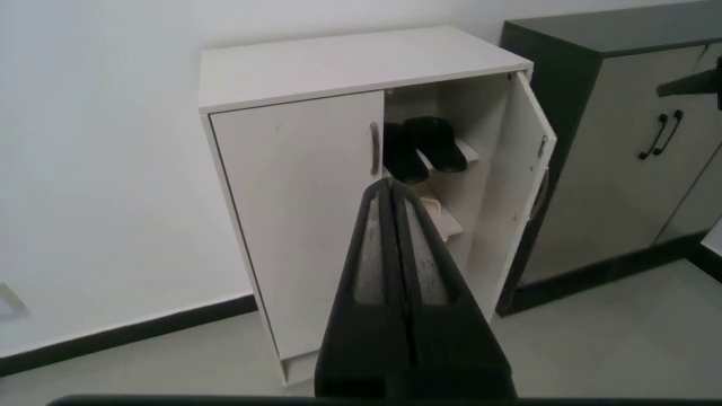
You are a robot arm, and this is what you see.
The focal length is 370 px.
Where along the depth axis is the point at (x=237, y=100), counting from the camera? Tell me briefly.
The distance from the camera to the point at (x=237, y=100) is 41.4 centimeters.
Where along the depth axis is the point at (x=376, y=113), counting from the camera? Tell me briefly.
The distance from the camera to the point at (x=376, y=113) is 49.0 centimeters.
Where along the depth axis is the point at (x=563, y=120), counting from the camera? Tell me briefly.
The distance from the camera to the point at (x=563, y=120) is 65.0 centimeters.
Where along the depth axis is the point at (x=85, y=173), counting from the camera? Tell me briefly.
The distance from the camera to the point at (x=85, y=173) is 67.0 centimeters.
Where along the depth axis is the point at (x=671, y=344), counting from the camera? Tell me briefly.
The distance from the camera to the point at (x=671, y=344) is 96.7 centimeters.
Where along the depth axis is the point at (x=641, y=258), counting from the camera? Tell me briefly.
The distance from the camera to the point at (x=641, y=258) is 109.8 centimeters.
